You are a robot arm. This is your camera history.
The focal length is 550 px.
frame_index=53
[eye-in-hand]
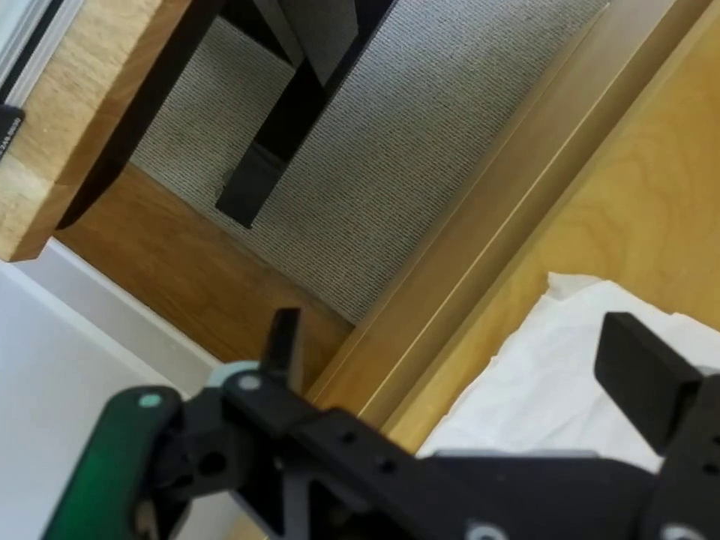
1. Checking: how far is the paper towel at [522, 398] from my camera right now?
28.3 cm
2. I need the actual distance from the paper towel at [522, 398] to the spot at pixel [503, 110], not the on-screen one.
83.7 cm
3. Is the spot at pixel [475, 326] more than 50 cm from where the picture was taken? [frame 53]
no
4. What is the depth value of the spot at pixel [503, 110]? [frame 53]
101.8 cm
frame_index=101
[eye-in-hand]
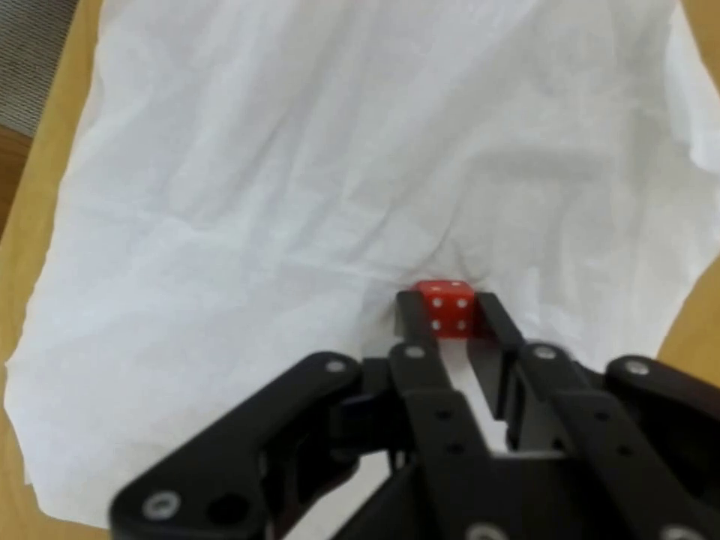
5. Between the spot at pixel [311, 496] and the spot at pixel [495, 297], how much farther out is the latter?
5.0 cm
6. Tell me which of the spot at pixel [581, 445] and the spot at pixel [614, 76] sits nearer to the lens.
the spot at pixel [581, 445]
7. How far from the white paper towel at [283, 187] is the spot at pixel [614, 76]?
10.1 cm
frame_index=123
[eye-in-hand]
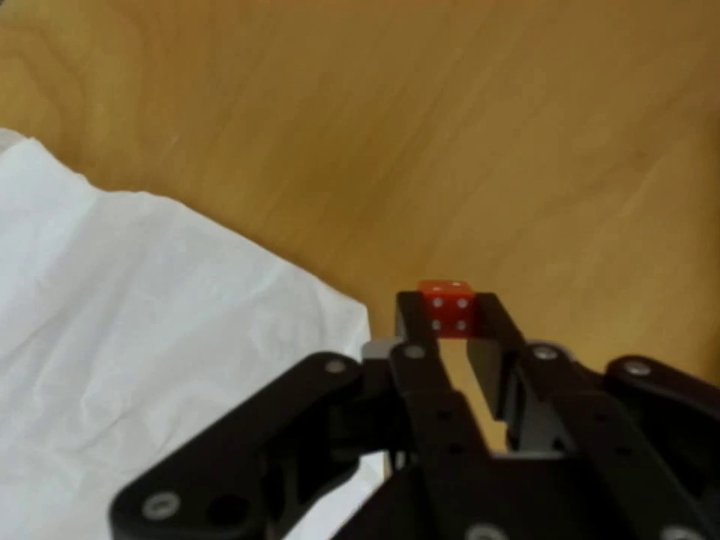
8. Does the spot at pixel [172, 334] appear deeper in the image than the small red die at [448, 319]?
yes
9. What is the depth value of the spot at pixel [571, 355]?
13.0 cm
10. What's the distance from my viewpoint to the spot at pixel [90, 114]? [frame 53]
31.5 cm
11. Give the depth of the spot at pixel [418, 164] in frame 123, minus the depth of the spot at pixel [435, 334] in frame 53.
-12.5 cm
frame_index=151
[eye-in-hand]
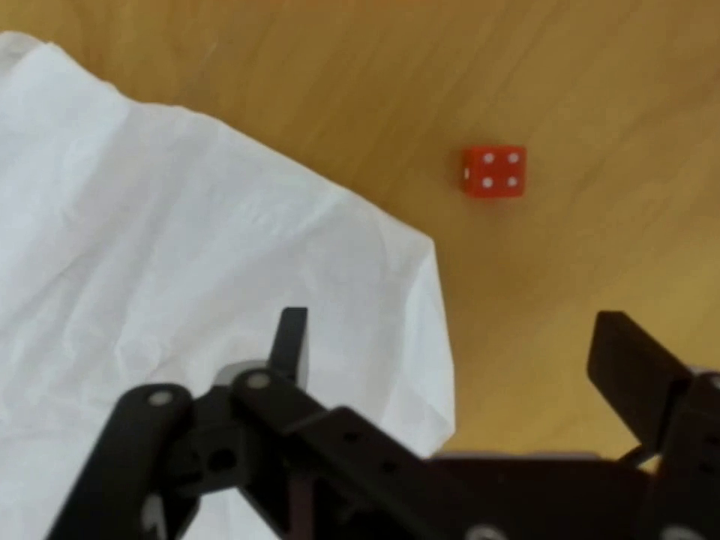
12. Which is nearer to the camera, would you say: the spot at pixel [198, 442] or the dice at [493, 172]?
the spot at pixel [198, 442]
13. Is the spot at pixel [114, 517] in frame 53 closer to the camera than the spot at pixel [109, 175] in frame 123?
yes
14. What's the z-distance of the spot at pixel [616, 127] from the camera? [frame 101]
16.2 cm
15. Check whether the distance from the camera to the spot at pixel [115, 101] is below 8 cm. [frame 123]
no
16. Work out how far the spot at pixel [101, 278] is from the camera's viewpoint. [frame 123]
18.8 cm
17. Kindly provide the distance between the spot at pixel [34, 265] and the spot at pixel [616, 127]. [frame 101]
18.6 cm
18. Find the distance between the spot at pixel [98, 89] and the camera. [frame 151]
14.7 cm
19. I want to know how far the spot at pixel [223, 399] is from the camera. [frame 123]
20.0 cm
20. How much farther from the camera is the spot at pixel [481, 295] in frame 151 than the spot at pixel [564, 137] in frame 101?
2.5 cm
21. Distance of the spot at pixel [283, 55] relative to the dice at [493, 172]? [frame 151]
7.2 cm
